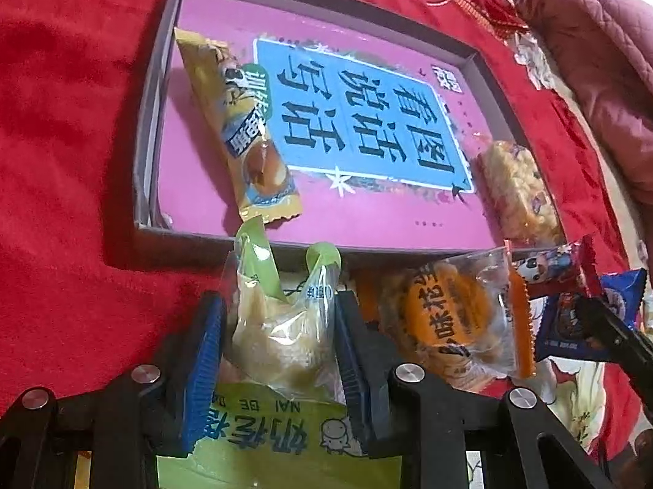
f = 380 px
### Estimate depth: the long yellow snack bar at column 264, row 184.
It's roughly 17.5 cm from the lens.

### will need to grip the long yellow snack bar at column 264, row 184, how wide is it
Somewhere near 2.8 cm.

